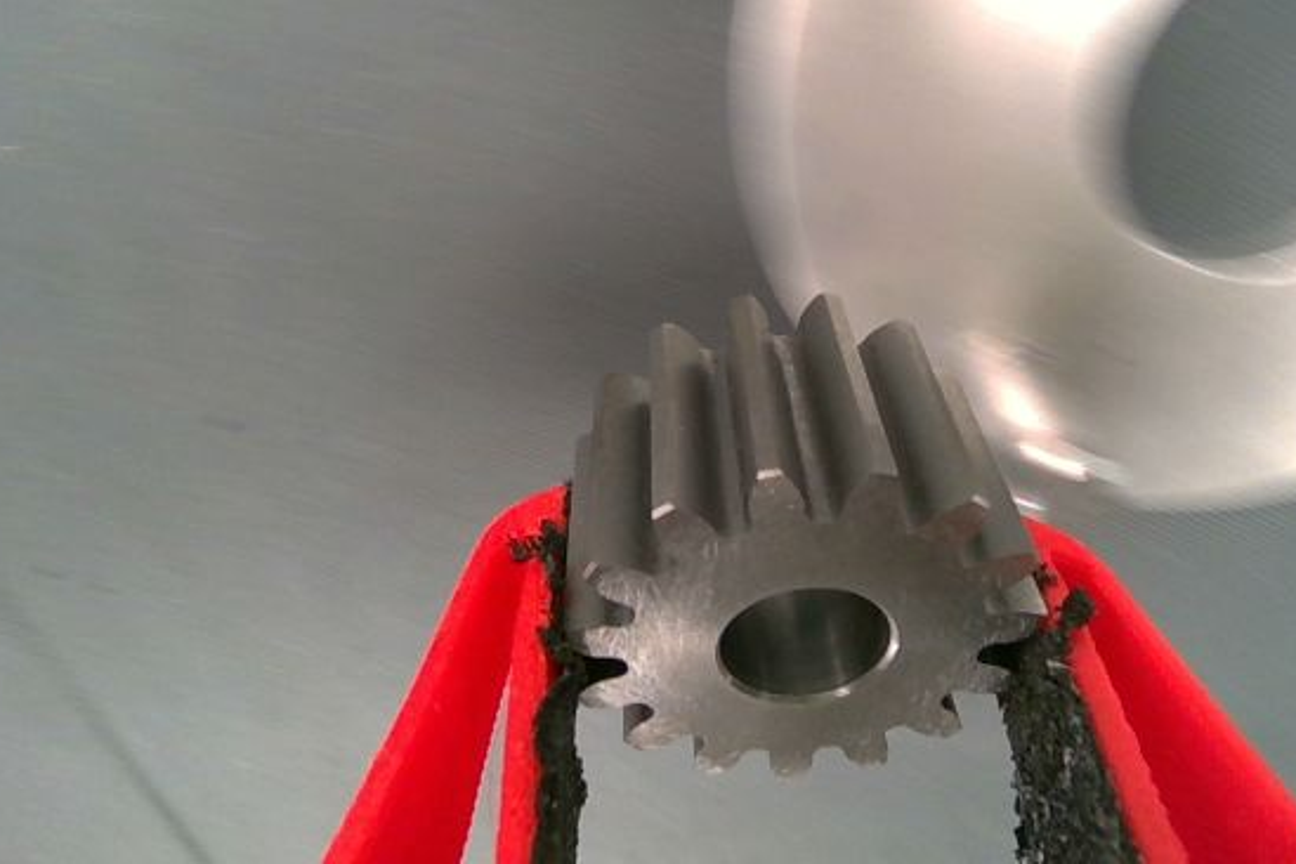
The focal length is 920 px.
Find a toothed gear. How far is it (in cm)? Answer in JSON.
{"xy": [803, 555], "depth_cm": 7.1}
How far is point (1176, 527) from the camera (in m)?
0.156
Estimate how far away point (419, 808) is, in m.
0.061
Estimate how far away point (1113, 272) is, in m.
0.129
